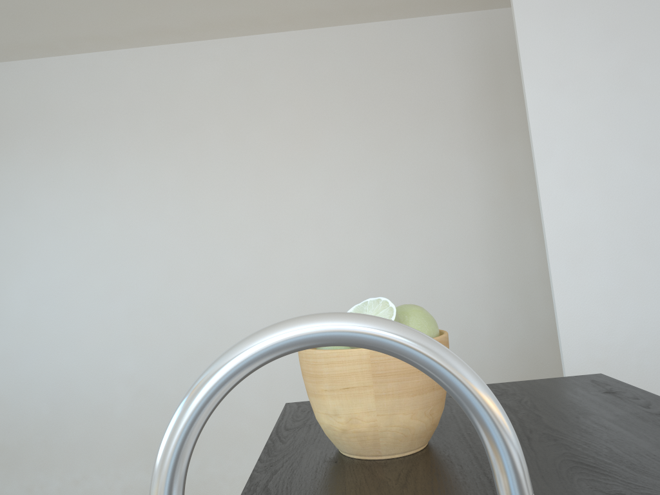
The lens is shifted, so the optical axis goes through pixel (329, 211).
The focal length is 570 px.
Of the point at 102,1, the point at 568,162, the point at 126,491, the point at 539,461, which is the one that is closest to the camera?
the point at 539,461

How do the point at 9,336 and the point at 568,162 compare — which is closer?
the point at 568,162

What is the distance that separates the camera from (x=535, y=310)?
3.27 meters

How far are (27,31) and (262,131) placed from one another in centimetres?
141

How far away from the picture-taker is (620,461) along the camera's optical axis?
0.62 meters

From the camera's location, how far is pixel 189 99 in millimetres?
3481

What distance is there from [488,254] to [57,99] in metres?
2.77

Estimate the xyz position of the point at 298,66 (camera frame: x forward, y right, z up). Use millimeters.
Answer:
(3484, -191, 884)

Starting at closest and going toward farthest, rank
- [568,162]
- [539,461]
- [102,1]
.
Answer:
[539,461] < [568,162] < [102,1]

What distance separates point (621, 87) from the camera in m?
2.03

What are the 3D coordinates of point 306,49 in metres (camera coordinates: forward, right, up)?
(3.49, -0.14, 0.99)

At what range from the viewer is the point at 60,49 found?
3.45 m

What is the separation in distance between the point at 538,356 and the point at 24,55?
3.54 metres

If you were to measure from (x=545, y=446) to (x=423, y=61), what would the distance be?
9.95 ft

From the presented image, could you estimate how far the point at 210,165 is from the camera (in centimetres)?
343

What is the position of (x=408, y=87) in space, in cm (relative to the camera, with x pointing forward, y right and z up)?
(345, 47, 75)

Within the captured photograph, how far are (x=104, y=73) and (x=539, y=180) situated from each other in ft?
8.91

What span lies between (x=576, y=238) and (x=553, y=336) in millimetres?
1487

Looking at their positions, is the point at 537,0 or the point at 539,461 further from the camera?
the point at 537,0

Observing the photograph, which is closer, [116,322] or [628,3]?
[628,3]

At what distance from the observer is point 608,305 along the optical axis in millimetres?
1944

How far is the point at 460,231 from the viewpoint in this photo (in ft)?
11.0

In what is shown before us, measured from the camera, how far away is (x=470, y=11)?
3479 mm
